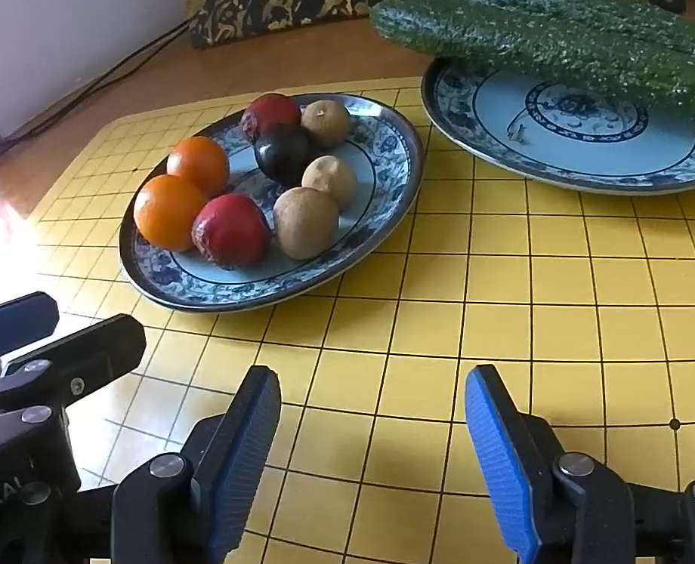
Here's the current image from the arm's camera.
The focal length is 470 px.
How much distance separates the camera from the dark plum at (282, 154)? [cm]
20.3 cm
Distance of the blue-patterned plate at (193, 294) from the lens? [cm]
18.0 cm
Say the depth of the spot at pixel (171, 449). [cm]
14.7 cm
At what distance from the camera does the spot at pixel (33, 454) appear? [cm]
7.1 cm
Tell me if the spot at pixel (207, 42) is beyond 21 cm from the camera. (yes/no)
Yes
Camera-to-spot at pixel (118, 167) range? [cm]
28.7 cm
